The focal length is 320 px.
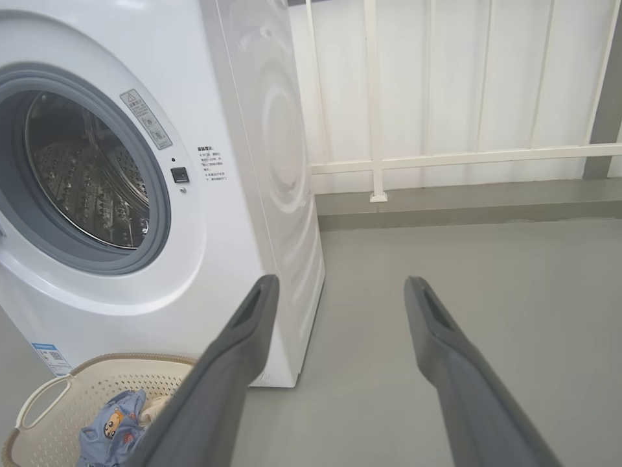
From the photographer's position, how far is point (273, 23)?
61.0 centimetres

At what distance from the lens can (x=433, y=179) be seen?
4.727ft

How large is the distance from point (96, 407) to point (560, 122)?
1.674 meters

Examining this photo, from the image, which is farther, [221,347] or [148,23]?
[148,23]

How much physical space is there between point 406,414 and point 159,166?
608mm

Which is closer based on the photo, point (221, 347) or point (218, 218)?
point (221, 347)

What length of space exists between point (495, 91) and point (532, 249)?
0.600 m

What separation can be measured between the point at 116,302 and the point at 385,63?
3.855ft

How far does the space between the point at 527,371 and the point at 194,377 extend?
0.759 m

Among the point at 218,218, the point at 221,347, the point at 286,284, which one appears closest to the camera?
the point at 221,347

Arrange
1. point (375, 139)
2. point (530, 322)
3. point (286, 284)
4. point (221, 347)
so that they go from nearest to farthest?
point (221, 347) < point (286, 284) < point (530, 322) < point (375, 139)

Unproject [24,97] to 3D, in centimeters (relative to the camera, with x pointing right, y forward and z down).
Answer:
(-45.7, 53.2, -21.6)

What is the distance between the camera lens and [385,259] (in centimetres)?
109.1

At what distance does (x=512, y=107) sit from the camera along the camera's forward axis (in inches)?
46.08

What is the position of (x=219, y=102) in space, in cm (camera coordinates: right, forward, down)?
(-11.4, 41.5, -16.1)

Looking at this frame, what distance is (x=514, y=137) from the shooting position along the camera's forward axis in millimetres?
1208

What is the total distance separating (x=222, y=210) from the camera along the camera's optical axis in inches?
18.76

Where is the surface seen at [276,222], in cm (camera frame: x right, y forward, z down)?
(-6.3, 58.9, -2.0)

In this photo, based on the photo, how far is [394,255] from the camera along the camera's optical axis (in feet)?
3.603

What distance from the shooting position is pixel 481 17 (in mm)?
1092

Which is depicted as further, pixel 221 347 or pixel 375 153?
pixel 375 153

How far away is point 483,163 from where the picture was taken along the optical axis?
4.484 feet

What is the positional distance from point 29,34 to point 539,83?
1.394 m
